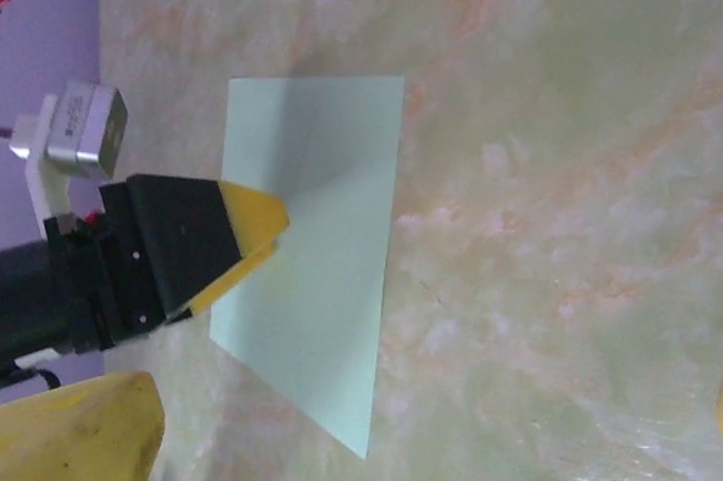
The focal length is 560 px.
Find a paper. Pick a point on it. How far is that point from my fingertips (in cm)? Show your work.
Where the fingertips would meet: pixel (438, 393), depth ≈ 9.3 cm
Paper: pixel (311, 141), depth ≈ 33.2 cm
Forward = object depth - fingertip depth = 33.2 - 9.3 = 23.9 cm
Right of the fingertips ≈ -7.1 cm
Down from the fingertips ≈ -5.6 cm
Straight-line distance = √(forward² + right² + down²) = √(23.9² + (-7.1)² + (-5.6)²) = 25.6 cm
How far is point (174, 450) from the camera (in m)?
0.470
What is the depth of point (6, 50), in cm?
68.1
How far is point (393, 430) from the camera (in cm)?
27.1
